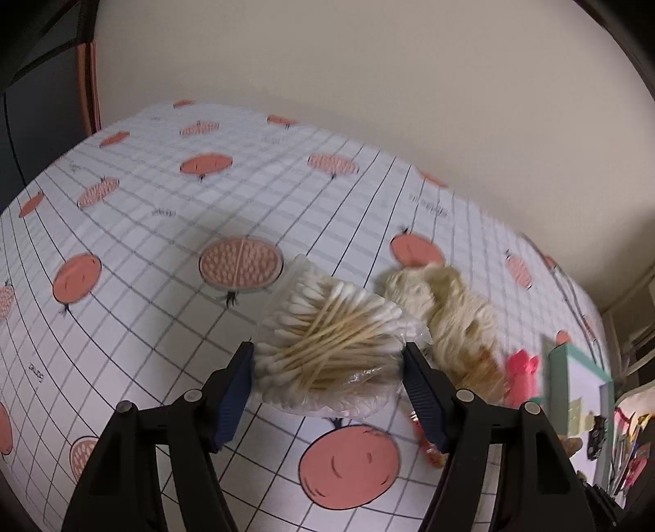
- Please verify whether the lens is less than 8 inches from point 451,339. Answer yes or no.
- Yes.
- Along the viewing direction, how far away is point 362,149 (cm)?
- 38 centimeters.
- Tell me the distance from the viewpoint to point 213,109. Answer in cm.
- 41 centimeters.
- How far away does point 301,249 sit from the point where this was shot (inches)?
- 9 inches.
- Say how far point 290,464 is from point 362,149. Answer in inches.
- 17 inches.
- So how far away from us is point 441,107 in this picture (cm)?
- 32 centimeters.
